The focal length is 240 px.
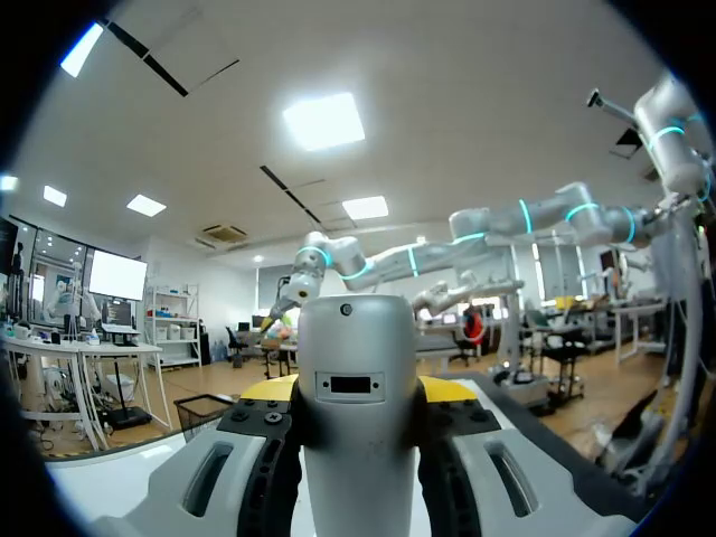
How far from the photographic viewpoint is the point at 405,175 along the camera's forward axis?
2700 mm

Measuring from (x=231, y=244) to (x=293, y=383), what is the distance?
17.187 ft

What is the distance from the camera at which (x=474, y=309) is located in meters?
4.289

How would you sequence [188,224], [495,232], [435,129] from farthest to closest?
1. [188,224]
2. [435,129]
3. [495,232]

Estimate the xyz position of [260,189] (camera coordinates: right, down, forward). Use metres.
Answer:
(-1.330, -1.118, 2.705)

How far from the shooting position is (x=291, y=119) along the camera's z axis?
62.42 inches

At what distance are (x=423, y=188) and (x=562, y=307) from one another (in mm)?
3539

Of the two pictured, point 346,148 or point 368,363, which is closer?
point 368,363

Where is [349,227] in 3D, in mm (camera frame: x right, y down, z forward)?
(-251, -879, 4220)

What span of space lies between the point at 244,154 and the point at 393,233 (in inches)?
117.58

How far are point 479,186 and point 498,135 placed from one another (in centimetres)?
104.9

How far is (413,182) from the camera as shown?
2.876m

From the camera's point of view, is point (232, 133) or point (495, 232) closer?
point (495, 232)

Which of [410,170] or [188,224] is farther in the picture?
[188,224]

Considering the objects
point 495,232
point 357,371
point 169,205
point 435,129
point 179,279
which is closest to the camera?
point 357,371

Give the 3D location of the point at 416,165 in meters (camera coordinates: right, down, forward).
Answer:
(0.620, -1.299, 2.503)

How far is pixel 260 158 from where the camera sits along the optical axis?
2131mm

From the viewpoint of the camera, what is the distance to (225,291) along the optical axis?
4.997 meters

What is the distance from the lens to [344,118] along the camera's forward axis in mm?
1667

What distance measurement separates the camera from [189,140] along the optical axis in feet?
5.147

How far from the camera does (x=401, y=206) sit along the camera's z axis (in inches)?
137.82

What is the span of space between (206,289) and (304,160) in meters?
3.964

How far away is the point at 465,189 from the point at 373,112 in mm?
1888
